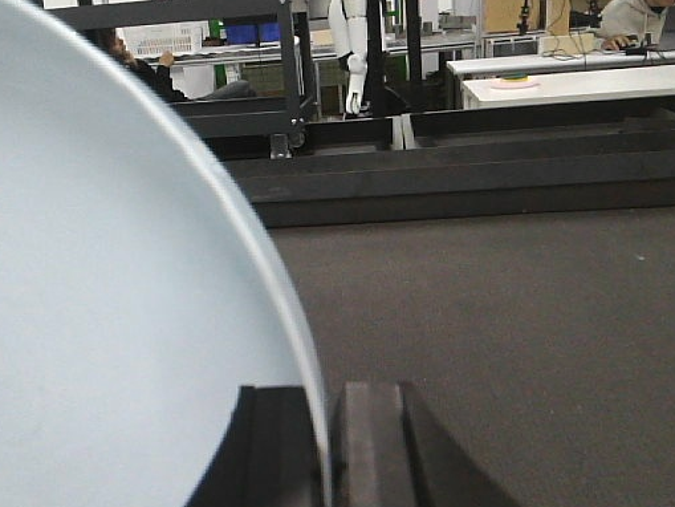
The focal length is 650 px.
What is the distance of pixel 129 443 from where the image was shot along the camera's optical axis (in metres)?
0.16

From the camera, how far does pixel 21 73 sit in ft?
0.43

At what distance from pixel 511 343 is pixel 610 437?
0.520ft

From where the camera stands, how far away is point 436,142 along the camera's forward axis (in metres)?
1.67

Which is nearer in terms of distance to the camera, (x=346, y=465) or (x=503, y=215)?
(x=346, y=465)

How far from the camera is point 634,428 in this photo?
20.56 inches

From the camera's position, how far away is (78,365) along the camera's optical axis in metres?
0.16

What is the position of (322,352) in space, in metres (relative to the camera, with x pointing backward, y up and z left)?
(-0.670, -0.101, 0.015)

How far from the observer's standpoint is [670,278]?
76.2 cm

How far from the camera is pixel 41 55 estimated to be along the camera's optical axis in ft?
0.40

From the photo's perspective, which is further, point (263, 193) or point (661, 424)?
point (263, 193)

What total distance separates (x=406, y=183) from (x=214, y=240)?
0.88 meters

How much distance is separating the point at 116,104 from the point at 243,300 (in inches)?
1.85

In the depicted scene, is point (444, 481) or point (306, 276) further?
point (306, 276)

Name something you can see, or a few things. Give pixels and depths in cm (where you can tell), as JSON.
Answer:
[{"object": "seated person", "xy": [653, 0]}, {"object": "plate", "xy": [56, 325], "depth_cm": 16.7}, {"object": "dark grey mat", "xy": [533, 352], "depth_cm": 64.0}]

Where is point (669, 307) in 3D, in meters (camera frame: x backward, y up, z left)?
(-0.699, -0.056, -0.344)

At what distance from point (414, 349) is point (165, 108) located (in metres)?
0.57

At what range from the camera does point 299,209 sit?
1022 mm
